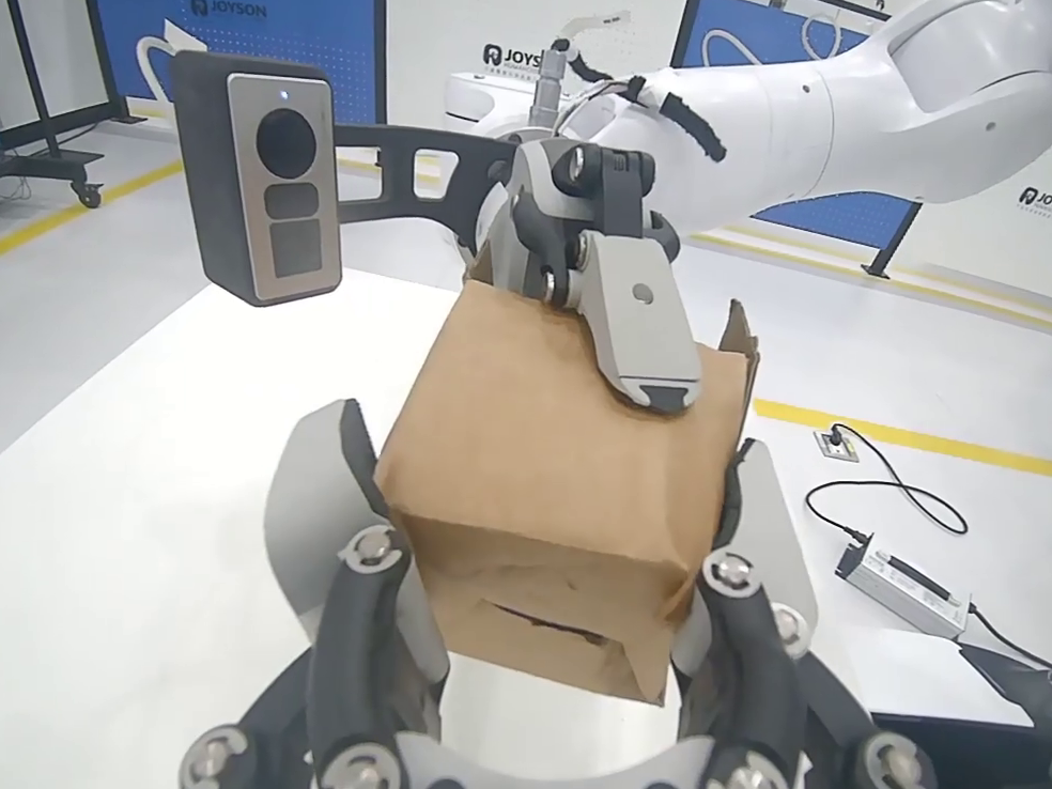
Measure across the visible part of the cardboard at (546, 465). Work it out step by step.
Actual span: about 6.9 cm
Endpoints: (393, 427), (720, 510)
Apparent span = sqrt((720 - 393)^2 + (510 - 427)^2) = 337 px
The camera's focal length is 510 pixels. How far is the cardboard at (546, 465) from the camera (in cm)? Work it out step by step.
Distance from the camera = focal length * actual span / apparent span = 510 * 6.9 / 337 = 10.4 cm
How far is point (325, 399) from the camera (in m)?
0.426
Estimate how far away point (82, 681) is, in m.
0.239
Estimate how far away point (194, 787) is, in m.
0.064
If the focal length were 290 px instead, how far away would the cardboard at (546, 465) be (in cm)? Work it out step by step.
Distance from the camera = focal length * actual span / apparent span = 290 * 6.9 / 337 = 5.9 cm
